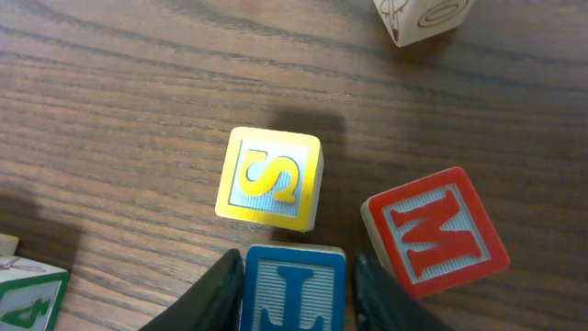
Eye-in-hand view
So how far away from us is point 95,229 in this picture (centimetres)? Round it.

13 cm

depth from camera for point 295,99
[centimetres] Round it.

13 cm

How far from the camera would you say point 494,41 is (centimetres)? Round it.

12 cm

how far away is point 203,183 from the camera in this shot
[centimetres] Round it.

13 cm

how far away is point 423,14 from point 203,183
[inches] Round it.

4 in

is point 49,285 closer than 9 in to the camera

yes

